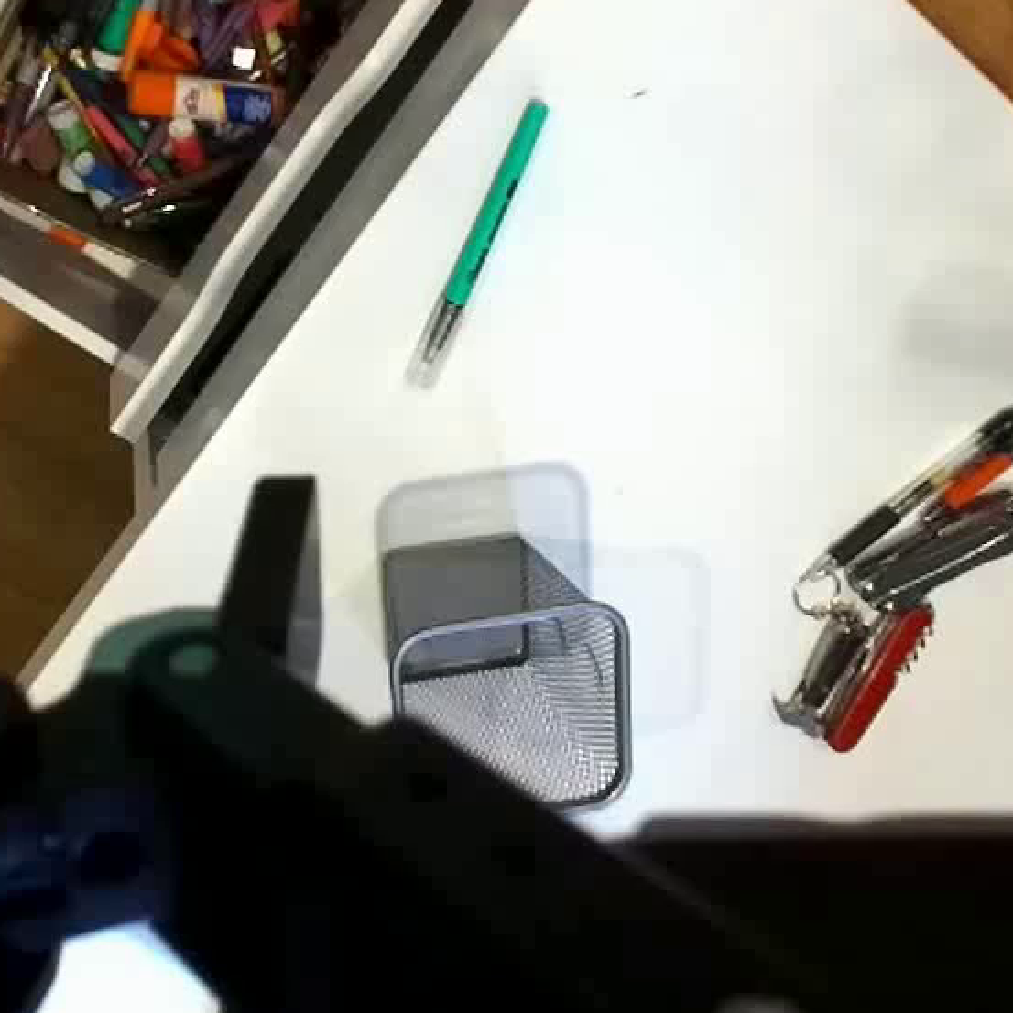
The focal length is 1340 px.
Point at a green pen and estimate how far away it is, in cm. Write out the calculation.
Position in the image: (535, 108)
Endpoints: (416, 383), (543, 102)
Size in the image = √((543 − 416)² + (383 − 102)²) = 308 px
Physical size ≈ 13.5 cm
Depth = focal length × physical size ÷ size in the image = 1340 × 13.5 ÷ 308 = 58.7 cm
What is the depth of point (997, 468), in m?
0.676
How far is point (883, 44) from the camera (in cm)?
60.5
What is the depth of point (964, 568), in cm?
68.4
